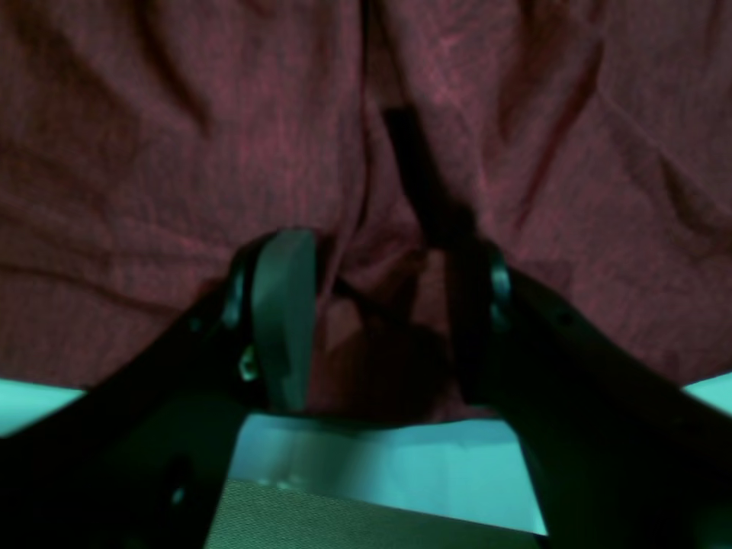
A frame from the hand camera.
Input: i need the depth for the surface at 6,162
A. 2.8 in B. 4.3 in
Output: B
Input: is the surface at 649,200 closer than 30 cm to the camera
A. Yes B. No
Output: A
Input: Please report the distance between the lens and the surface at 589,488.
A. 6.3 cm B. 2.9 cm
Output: A
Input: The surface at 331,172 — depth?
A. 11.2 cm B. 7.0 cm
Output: A
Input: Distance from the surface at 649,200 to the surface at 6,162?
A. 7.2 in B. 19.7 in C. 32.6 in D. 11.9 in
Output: A
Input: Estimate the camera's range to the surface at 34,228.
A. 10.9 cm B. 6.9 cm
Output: A
